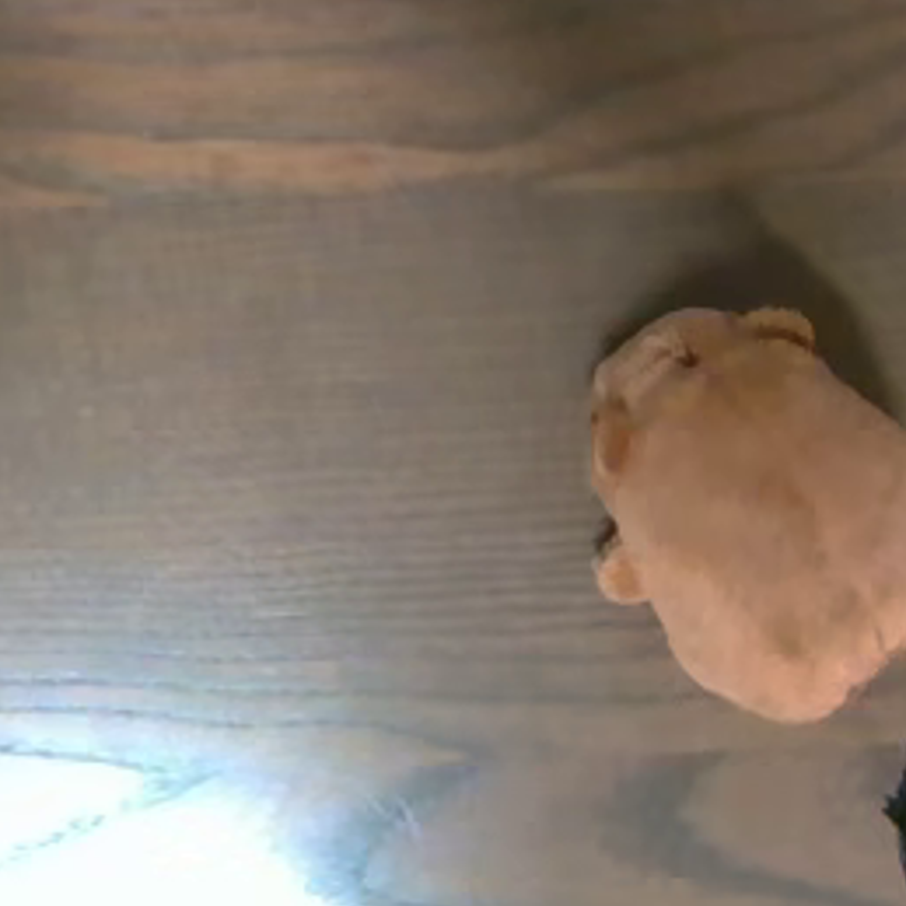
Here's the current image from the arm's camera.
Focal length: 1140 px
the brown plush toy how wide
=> 10.6 centimeters.
